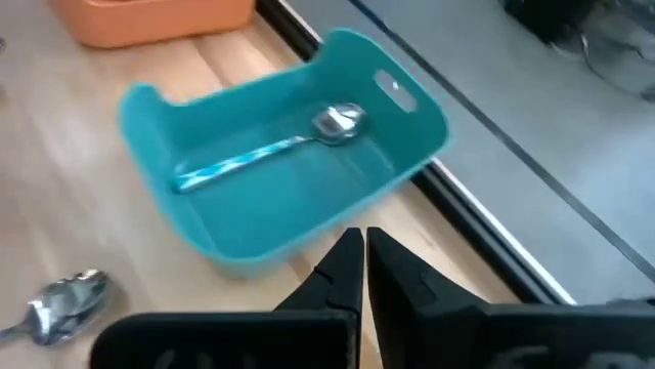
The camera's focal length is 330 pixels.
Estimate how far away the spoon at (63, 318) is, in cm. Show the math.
Real size: about 3.3 cm
Endpoints: (39, 294), (77, 333)
Size in pixels = sqrt((77 - 39)^2 + (333 - 294)^2) = 54 px
Depth = focal length * real size / size in pixels = 330 * 3.3 / 54 = 20.2 cm
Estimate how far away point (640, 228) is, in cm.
153.7
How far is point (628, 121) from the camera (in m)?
1.98
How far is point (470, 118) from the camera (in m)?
1.71
